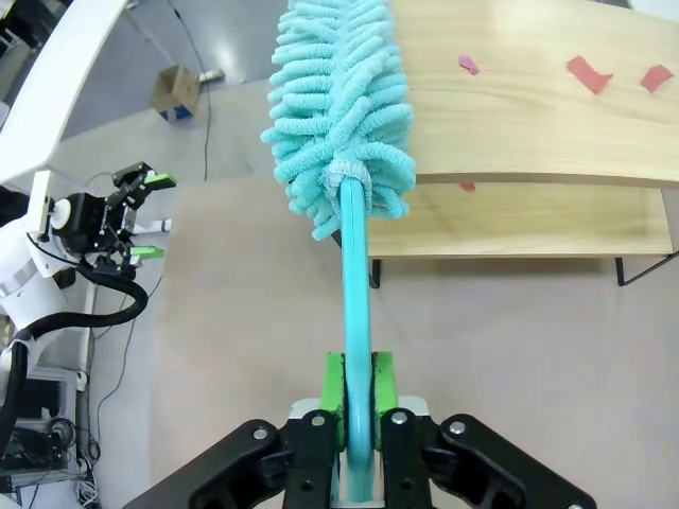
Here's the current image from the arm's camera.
Tell me the distance between the camera and the duster near (x=340, y=118). (in centimeters) Digits only.
Answer: 14.8
Is the shelf near (x=530, y=118) nearer to the camera than pixel (x=324, y=57), or the other way round?
Answer: pixel (x=324, y=57)
For pixel (x=454, y=72) and pixel (x=619, y=386), whose distance to the camera is larger?
Answer: pixel (x=619, y=386)
Along the viewing direction, how far away is pixel (x=224, y=16), in centimeters? Digits only.
Answer: 221.4
